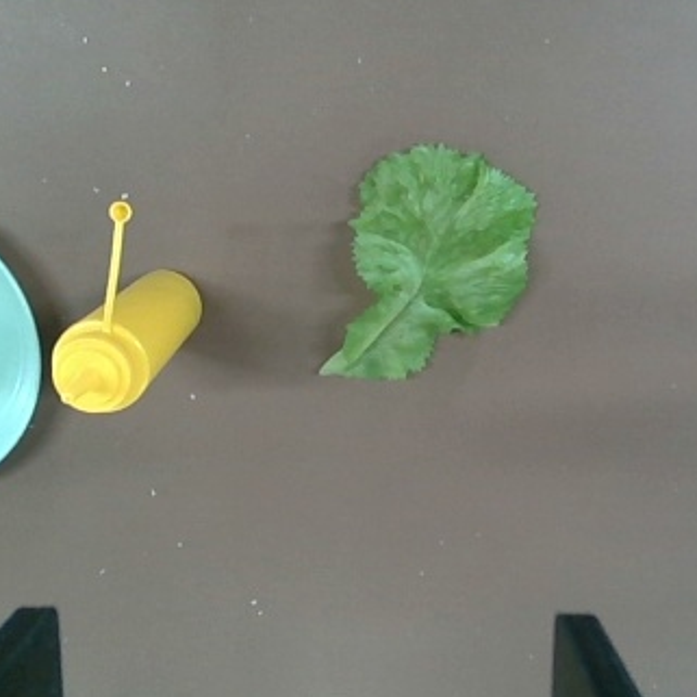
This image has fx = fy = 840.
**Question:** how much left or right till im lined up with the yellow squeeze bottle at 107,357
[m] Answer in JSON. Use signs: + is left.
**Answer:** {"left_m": 0.11}

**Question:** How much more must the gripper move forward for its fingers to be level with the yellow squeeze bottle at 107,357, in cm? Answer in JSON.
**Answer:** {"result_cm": 24}

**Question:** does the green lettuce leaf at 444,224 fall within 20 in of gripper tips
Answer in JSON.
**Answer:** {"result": true}

